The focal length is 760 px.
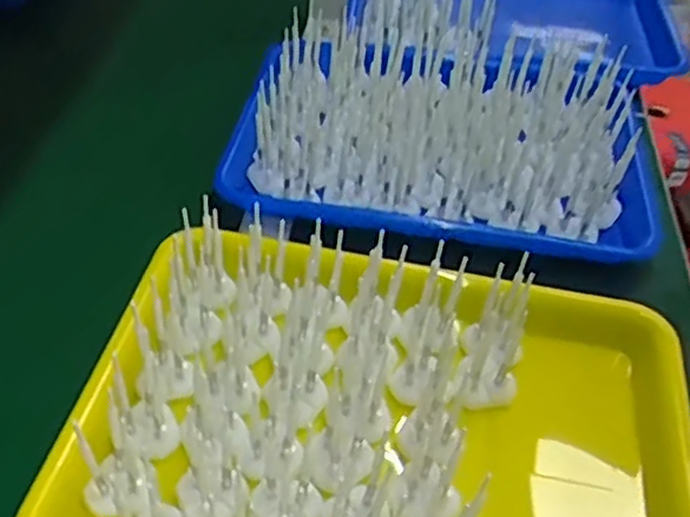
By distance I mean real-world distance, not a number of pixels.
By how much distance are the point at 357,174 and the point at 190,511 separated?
0.985 ft

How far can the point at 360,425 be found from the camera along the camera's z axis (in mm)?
428

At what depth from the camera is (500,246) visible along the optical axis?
22.07 inches

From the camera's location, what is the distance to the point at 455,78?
0.678 m

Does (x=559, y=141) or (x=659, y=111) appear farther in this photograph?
(x=659, y=111)

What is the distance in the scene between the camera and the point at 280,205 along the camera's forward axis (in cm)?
57.4

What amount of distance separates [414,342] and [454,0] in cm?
43.1

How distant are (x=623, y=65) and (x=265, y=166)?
338 mm

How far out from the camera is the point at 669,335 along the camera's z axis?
480mm

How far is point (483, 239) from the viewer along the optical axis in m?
0.557

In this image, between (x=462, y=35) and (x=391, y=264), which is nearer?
(x=391, y=264)

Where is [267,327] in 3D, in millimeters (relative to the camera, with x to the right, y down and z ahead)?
(-48, 43, 465)

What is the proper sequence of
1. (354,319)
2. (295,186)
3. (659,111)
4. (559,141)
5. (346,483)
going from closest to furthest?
(346,483) < (354,319) < (295,186) < (559,141) < (659,111)

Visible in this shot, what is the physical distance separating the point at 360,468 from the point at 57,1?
67.4cm

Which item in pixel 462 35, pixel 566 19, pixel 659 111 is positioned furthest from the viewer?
pixel 659 111

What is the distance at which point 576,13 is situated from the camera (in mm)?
902

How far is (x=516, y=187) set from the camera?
0.590 meters

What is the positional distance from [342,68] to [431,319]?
0.930 feet

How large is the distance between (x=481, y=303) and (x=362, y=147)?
18.0 cm

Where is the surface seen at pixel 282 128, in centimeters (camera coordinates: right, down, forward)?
(-5.1, -10.4, 61.1)

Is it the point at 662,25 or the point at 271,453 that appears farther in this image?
the point at 662,25

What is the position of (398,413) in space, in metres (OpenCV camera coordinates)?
(0.032, 0.094, 0.451)

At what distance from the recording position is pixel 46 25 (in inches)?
32.89
